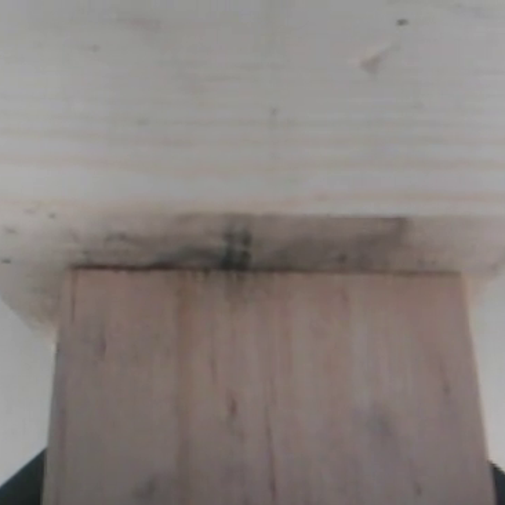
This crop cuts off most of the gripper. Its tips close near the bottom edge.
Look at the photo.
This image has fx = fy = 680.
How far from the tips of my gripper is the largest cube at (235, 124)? ~6.5 cm
